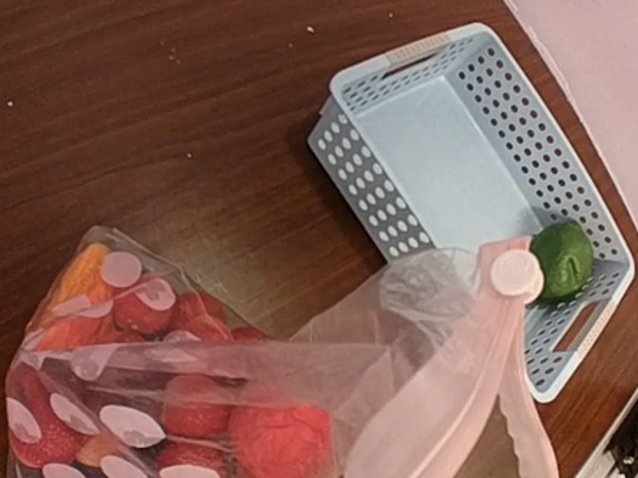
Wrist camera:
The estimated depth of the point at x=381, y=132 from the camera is 43.4 cm.
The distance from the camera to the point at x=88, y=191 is 32.8 cm.
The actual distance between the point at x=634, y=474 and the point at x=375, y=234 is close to 44.0 cm.
